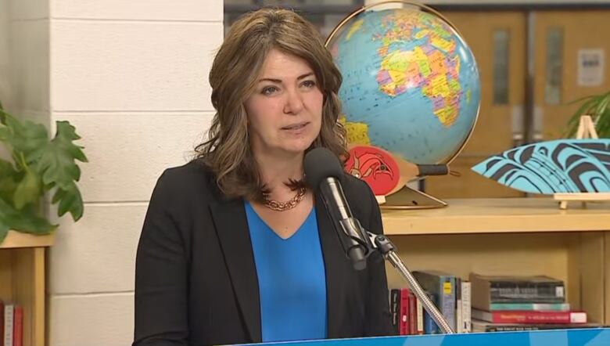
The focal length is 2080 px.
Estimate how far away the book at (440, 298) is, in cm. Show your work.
Edge pixels: (412, 270), (455, 330)
True size ≈ 15.8 cm
Apparent size = sqrt((455 - 412)^2 + (330 - 270)^2) = 74 px
Depth = focal length * true size / apparent size = 2080 * 15.8 / 74 = 444.1 cm
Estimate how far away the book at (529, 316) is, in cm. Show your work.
Edge pixels: (472, 316), (587, 318)
True size ≈ 25.3 cm
Apparent size = sqrt((587 - 472)^2 + (318 - 316)^2) = 115 px
Depth = focal length * true size / apparent size = 2080 * 25.3 / 115 = 457.6 cm
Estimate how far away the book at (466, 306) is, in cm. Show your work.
Edge pixels: (466, 280), (466, 332)
True size ≈ 11.3 cm
Apparent size = 332 - 280 = 52 px
Depth = focal length * true size / apparent size = 2080 * 11.3 / 52 = 452.0 cm
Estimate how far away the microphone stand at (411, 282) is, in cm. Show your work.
Edge pixels: (373, 233), (453, 333)
True size ≈ 15.3 cm
Apparent size = sqrt((453 - 373)^2 + (333 - 233)^2) = 128 px
Depth = focal length * true size / apparent size = 2080 * 15.3 / 128 = 248.6 cm
